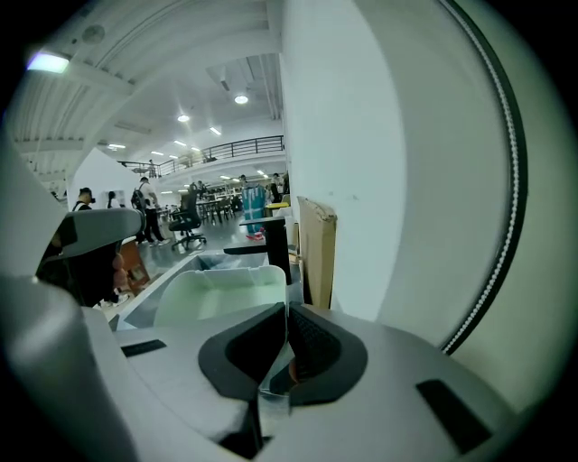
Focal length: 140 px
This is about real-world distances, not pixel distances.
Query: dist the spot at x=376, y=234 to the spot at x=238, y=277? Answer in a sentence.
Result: The distance separating the spot at x=376, y=234 and the spot at x=238, y=277 is roughly 5.9 inches.
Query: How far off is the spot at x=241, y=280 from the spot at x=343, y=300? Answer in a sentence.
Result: Measured point to point, the spot at x=343, y=300 and the spot at x=241, y=280 are 4.8 inches apart.
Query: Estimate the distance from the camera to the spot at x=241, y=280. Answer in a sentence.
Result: From where the picture was taken, the spot at x=241, y=280 is about 6.1 inches away.
